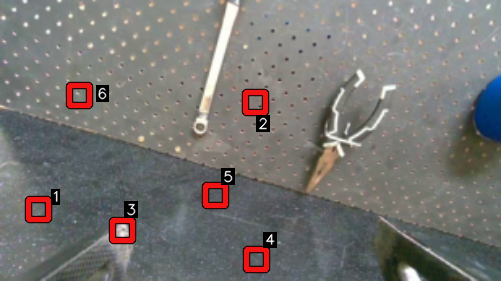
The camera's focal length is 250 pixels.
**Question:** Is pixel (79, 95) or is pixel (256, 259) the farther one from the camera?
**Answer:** pixel (79, 95)

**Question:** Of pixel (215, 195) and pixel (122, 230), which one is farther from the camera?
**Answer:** pixel (215, 195)

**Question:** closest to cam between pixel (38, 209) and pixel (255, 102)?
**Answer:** pixel (38, 209)

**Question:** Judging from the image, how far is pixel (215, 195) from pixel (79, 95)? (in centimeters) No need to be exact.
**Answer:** 23cm

